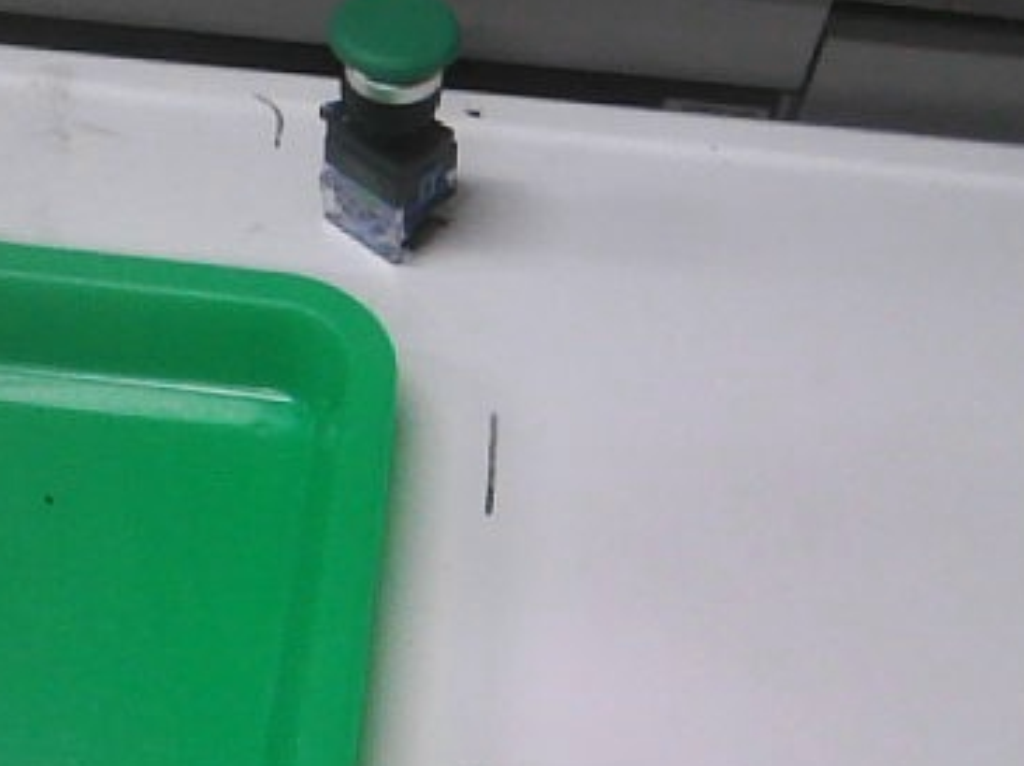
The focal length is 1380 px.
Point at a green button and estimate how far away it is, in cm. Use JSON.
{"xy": [394, 35], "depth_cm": 39.9}
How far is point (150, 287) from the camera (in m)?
0.394
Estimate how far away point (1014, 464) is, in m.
0.422
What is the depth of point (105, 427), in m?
0.402
